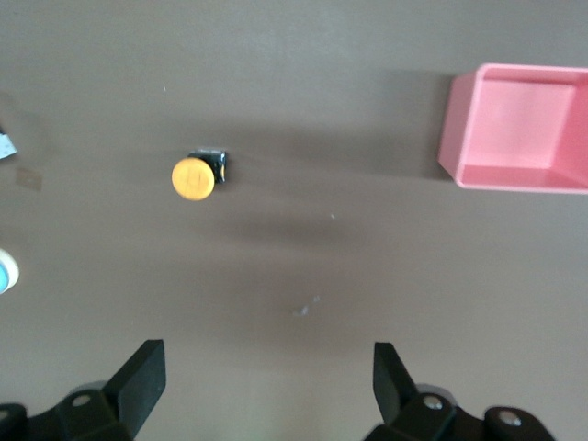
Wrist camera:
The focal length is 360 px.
Forward distance along the tool axis, fingertips to the yellow button @ x=193, y=176? Use centimeters. Answer: 17.1 centimeters
vertical distance from gripper axis to the pink box @ x=515, y=129 (end-effector frame)? Use centimeters. Answer: 13.4 centimeters up
Relative to the hand, does the yellow button @ x=193, y=176 fall on the left or right? Answer: left
